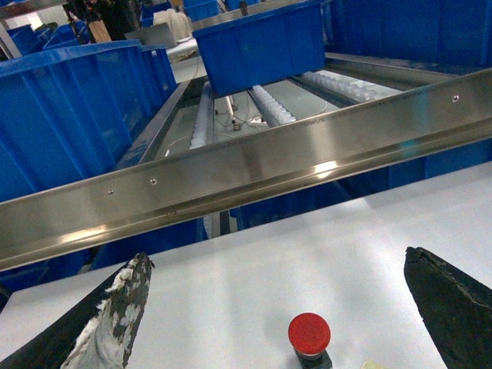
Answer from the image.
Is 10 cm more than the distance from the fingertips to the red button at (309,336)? No.
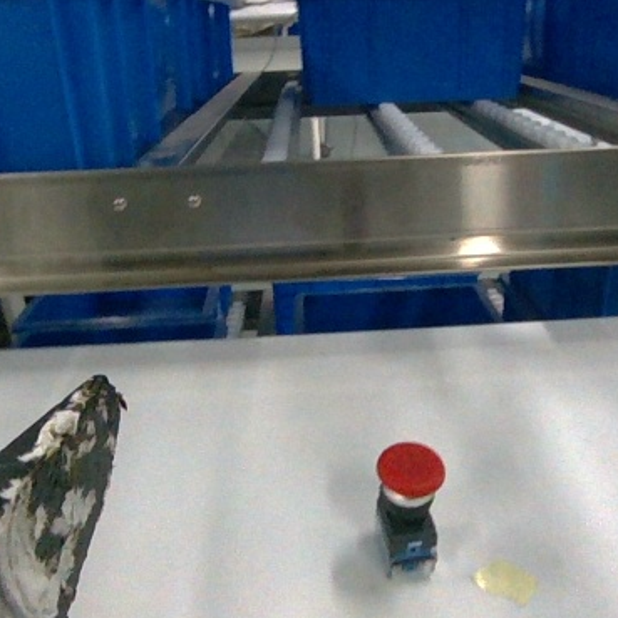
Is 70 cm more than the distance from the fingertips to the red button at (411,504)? Yes.
